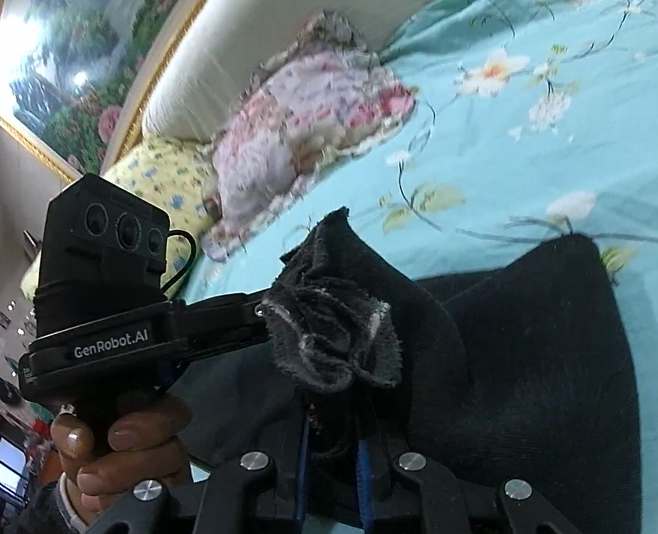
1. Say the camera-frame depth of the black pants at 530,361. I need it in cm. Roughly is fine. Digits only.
12
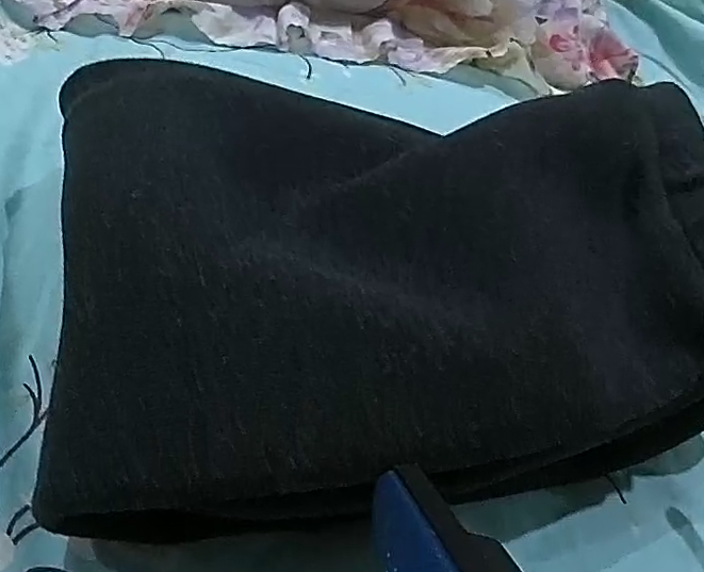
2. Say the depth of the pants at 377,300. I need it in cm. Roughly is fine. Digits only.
15
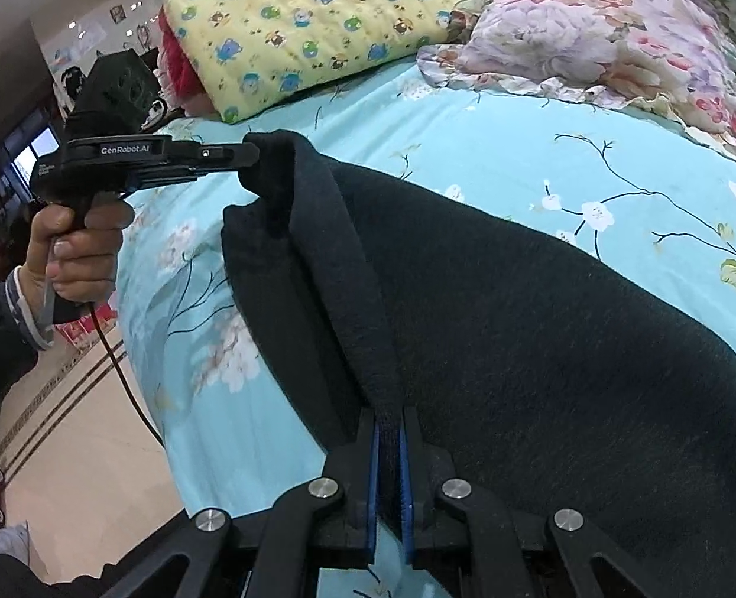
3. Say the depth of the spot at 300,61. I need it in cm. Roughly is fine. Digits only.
42
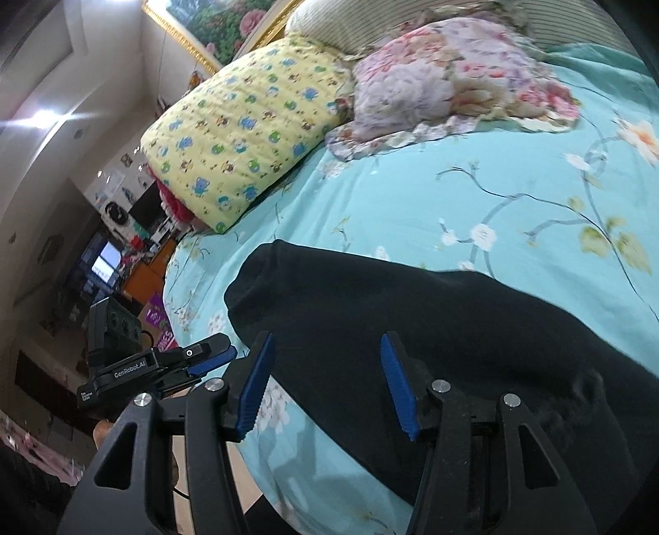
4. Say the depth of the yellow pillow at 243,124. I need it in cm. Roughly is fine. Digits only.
45
